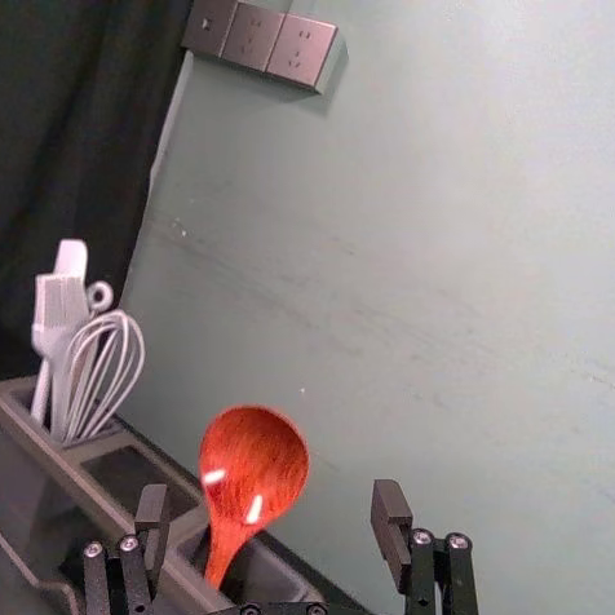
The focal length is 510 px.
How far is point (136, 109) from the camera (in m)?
0.866
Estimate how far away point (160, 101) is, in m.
0.875
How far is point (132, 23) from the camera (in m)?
0.811
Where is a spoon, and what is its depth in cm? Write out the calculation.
Location: (252, 452)
Edge pixels: (206, 498), (300, 493)
Apparent span = sqrt((300 - 206)^2 + (498 - 493)^2) = 94 px
Real span ≈ 5.2 cm
Depth = focal length * real span / apparent span = 510 * 5.2 / 94 = 28.2 cm
